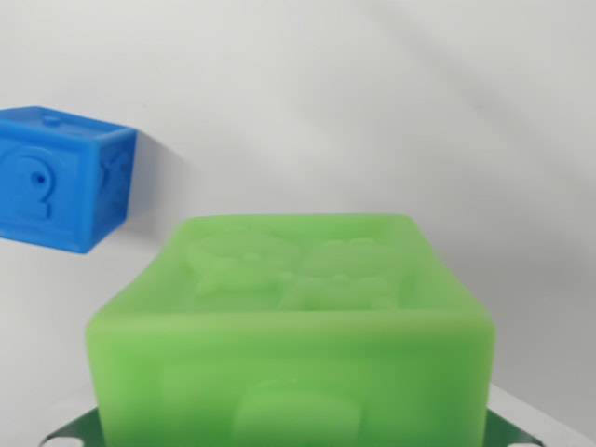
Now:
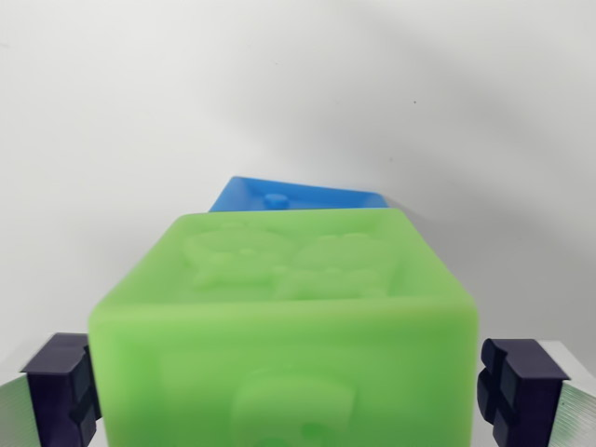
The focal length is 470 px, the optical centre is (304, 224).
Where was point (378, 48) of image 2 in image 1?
[129, 31]
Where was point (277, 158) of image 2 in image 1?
[65, 97]
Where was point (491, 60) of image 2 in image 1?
[202, 47]
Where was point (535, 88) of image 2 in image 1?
[232, 68]
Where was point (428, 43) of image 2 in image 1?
[161, 31]
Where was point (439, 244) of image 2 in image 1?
[176, 167]
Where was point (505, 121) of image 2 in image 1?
[214, 88]
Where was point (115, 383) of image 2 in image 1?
moved
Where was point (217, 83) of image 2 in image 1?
[25, 43]
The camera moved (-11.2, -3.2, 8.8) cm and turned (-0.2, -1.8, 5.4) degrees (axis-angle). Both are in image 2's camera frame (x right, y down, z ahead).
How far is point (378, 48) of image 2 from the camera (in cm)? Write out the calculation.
Match in image 1: (129, 31)
Lens distortion: small
Without the rotation = (129, 31) rotated by (0.2, 1.8, -5.4) degrees = (128, 48)
Parallax in x = 128 − 378 = -250 px
Pixels from centre = 128 − 304 = -176 px
Depth = (focal length × move right − pixels from centre × move ahead) ÷ parallax = (470 × (-11.2) − (-176) × 8.8) ÷ (-250) = (-5264 − (-1548.8)) ÷ (-250) = -3715.2 ÷ (-250) = 14.9 cm
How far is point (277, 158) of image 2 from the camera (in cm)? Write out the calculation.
Match in image 1: (65, 97)
Lens distortion: small
Without the rotation = (65, 97) rotated by (0.2, 1.8, -5.4) degrees = (72, 119)
Parallax in x = 72 − 277 = -205 px
Pixels from centre = 72 − 304 = -232 px
Depth = (focal length × move right − pixels from centre × move ahead) ÷ parallax = (470 × (-11.2) − (-232) × 8.8) ÷ (-205) = (-5264 − (-2041.6)) ÷ (-205) = -3222.4 ÷ (-205) = 15.7 cm
